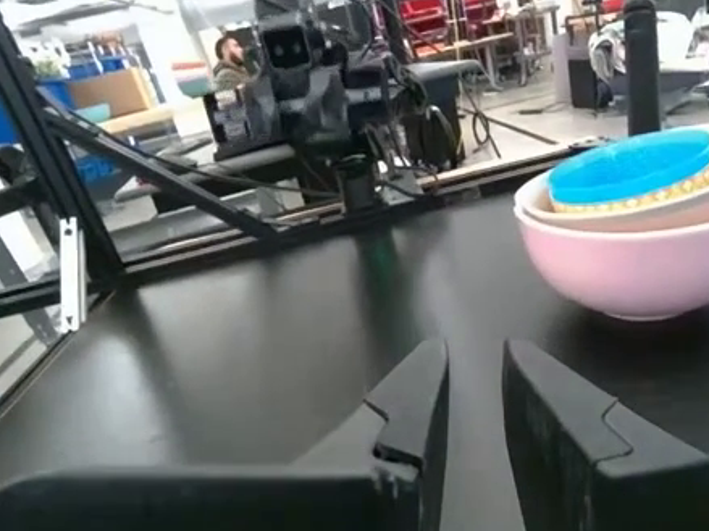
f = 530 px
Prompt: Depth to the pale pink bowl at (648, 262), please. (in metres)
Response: 0.305 metres

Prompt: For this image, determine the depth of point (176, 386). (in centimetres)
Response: 48.6 centimetres

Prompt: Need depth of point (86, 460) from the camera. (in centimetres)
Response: 41.5 centimetres

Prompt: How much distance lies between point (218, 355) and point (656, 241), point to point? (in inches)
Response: 15.5 inches

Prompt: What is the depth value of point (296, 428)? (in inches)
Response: 15.1 inches

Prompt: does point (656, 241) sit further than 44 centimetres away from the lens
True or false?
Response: false

